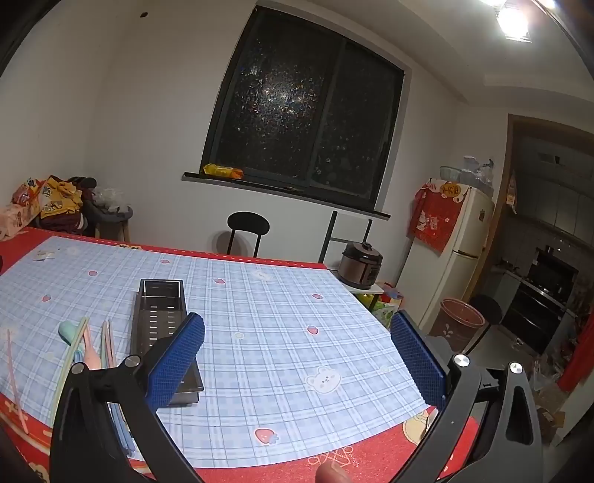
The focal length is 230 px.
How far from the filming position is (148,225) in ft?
4.058

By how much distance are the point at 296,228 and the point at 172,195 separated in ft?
2.834

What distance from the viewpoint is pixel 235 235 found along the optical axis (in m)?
1.434

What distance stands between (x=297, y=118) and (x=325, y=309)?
137.1cm

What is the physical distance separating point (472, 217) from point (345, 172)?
106.4 centimetres

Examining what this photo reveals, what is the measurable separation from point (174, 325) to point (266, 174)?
4.260 ft

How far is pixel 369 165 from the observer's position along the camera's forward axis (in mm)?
1768

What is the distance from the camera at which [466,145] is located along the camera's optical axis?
1.697m

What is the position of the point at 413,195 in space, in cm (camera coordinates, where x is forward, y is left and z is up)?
(184.9, -107.3, 47.1)

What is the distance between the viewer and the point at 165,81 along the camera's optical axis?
0.962m

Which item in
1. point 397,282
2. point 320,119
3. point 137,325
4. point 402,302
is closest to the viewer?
point 137,325

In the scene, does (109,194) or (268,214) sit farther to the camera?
(268,214)

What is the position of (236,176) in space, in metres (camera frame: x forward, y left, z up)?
(1.324, 0.360, 0.436)

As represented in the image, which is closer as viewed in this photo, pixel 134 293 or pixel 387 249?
pixel 134 293

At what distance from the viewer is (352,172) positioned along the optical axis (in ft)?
5.711

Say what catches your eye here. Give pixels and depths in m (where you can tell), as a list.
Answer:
- dark window (304, 123)
- cream fridge (456, 253): 1.385 m
- black chair (247, 226): 1.284 m

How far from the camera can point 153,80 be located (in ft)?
3.034

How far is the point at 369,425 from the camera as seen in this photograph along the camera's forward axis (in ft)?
0.840
